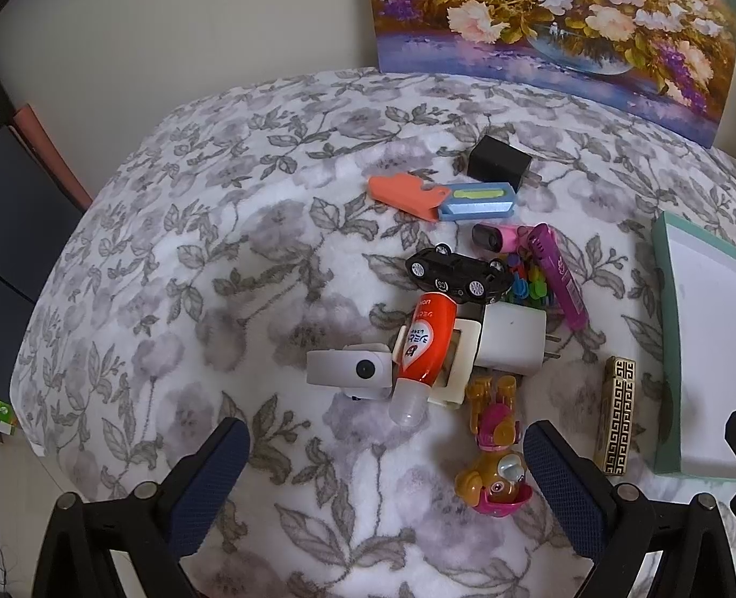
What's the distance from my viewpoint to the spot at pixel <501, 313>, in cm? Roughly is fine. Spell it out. nineteen centimetres
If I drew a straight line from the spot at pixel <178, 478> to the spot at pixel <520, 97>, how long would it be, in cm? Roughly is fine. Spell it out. fifty-one centimetres
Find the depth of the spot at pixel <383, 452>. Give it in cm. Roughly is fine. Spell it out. nineteen centimetres
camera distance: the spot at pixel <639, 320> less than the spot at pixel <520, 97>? yes
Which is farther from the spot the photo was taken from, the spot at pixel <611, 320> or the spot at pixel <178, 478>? the spot at pixel <611, 320>
